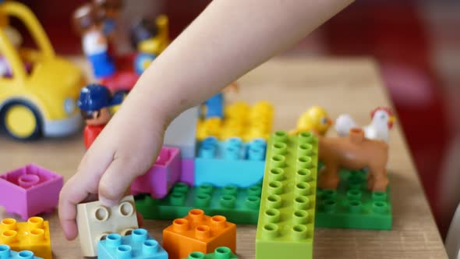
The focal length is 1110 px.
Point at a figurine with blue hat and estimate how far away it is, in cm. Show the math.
Pixel: (96, 109)
Endpoints: (89, 147), (100, 84)
Size in the image = √((100 - 89)² + (147 - 84)²) = 64 px
True size ≈ 5.2 cm
Depth = focal length × true size / size in the image = 1110 × 5.2 / 64 = 90.2 cm
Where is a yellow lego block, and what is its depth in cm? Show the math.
Pixel: (239, 122)
Endpoints: (196, 131), (273, 116)
Size in the image = √((273 - 196)² + (131 - 116)²) = 78 px
True size ≈ 7.2 cm
Depth = focal length × true size / size in the image = 1110 × 7.2 / 78 = 102.5 cm
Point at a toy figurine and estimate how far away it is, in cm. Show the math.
Pixel: (93, 40)
Endpoints: (83, 5), (105, 76)
Size in the image = √((105 - 83)² + (76 - 5)²) = 74 px
True size ≈ 7.1 cm
Depth = focal length × true size / size in the image = 1110 × 7.1 / 74 = 106.5 cm
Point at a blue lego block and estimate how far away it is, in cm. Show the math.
Pixel: (230, 162)
Endpoints: (195, 164), (264, 160)
Size in the image = √((264 - 195)² + (164 - 160)²) = 69 px
True size ≈ 5.8 cm
Depth = focal length × true size / size in the image = 1110 × 5.8 / 69 = 93.3 cm
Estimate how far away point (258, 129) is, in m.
1.003
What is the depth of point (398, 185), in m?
0.969
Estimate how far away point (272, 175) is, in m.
0.844
